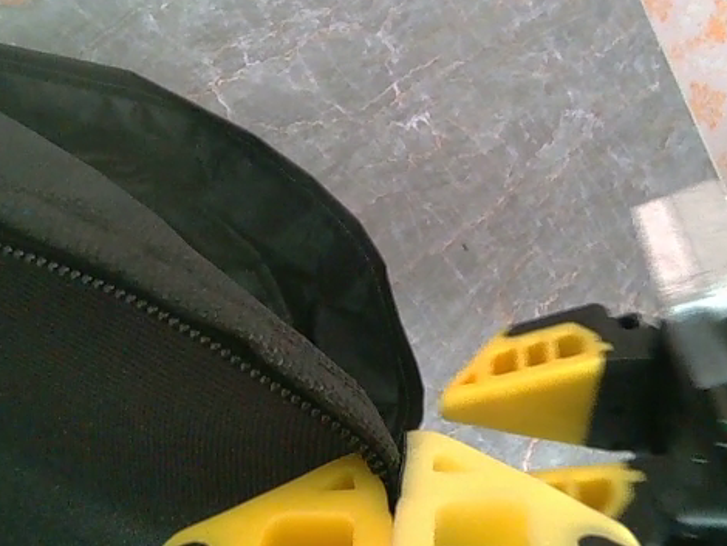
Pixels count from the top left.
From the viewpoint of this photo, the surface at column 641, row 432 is 9 in away.
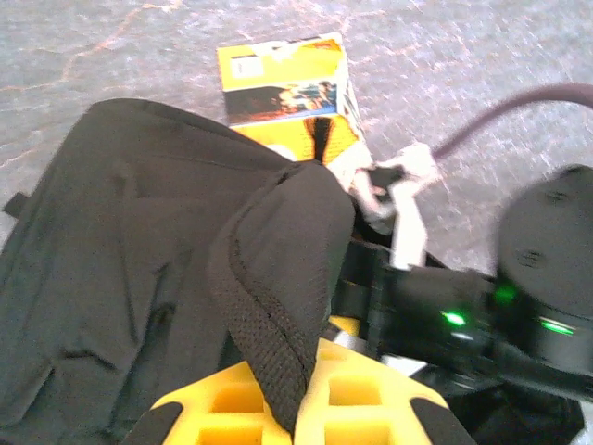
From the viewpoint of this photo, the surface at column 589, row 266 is 5 in away.
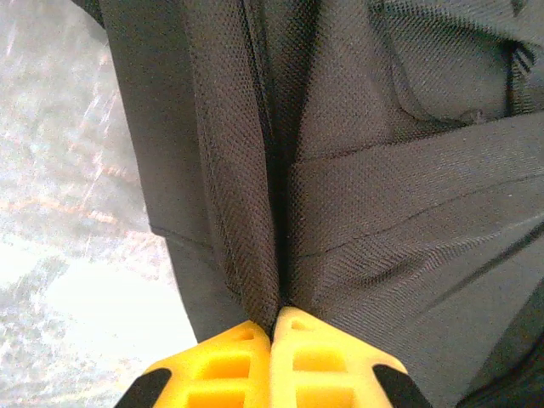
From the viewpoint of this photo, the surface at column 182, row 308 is 8 in away.
